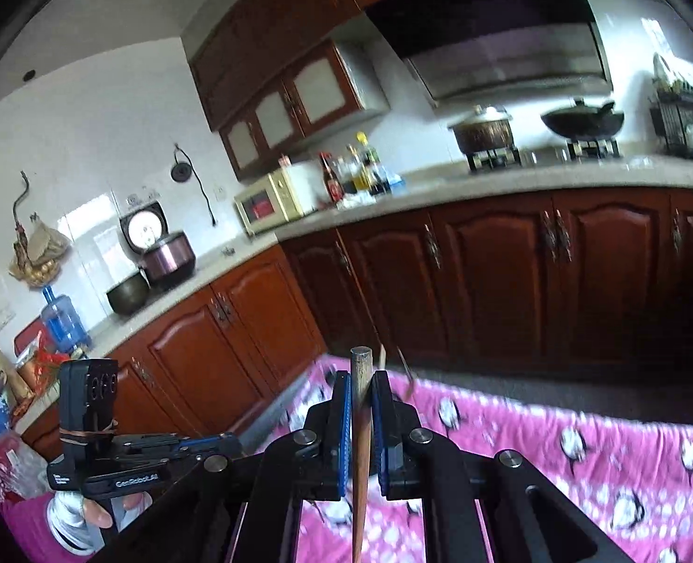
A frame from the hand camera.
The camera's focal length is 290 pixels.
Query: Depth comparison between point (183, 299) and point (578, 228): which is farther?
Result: point (183, 299)
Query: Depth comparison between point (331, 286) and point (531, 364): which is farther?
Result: point (331, 286)
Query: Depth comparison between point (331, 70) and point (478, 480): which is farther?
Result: point (331, 70)
